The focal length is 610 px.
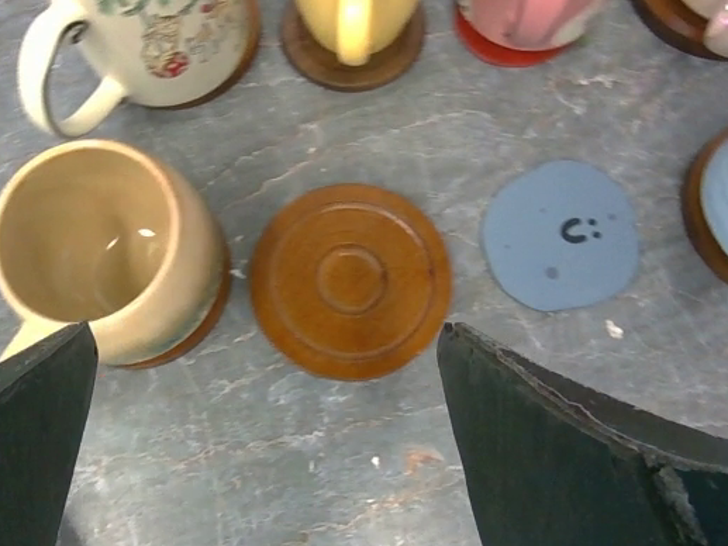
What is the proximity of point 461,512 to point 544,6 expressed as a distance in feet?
0.79

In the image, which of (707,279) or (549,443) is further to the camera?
(707,279)

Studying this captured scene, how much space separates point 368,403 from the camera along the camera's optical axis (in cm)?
32.6

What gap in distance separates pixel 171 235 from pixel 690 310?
0.896 feet

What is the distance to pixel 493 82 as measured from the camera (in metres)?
0.38

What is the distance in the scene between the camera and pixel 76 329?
0.13 metres

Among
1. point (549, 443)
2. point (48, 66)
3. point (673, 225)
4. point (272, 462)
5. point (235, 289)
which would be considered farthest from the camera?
point (673, 225)

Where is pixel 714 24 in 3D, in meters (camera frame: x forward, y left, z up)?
(0.350, -0.183, 0.132)

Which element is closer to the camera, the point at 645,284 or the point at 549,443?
the point at 549,443

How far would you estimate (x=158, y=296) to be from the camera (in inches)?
9.47

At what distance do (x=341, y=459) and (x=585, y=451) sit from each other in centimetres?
24.8

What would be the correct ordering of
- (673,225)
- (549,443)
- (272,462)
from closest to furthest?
(549,443), (272,462), (673,225)

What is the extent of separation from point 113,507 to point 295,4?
0.32 metres

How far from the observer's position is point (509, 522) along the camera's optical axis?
0.367 feet

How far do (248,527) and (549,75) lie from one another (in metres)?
0.31

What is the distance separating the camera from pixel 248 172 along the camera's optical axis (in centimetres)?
35.6

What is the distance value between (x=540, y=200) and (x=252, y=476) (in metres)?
0.22

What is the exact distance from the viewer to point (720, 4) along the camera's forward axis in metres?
0.35

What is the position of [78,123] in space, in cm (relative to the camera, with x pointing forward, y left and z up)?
(30.5, 15.2, 8.0)

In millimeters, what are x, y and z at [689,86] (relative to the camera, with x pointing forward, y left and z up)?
(384, -187, 109)

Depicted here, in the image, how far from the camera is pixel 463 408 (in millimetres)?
135

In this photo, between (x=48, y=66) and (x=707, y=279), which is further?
(x=707, y=279)

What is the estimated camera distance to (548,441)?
0.313 feet
